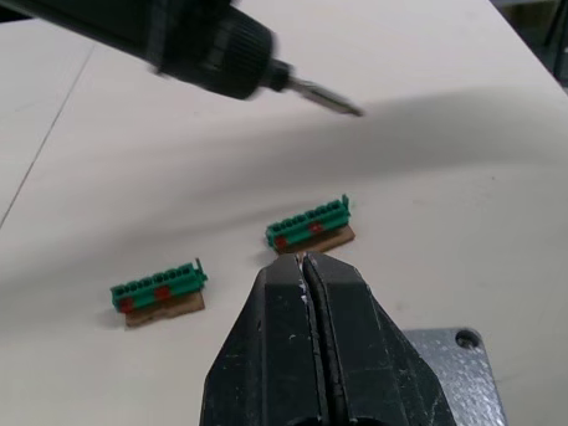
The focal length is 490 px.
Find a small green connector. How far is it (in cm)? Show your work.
Position in the image: (185, 280)
Endpoints: (114, 303), (203, 273)
Apparent span = √((203 − 114)² + (303 − 273)²) = 94 px
Physical span ≈ 4.6 cm
Depth = focal length × physical span ÷ apparent span = 490 × 4.6 ÷ 94 = 24.0 cm
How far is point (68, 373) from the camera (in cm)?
22.9
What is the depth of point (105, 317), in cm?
25.0
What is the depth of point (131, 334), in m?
0.24
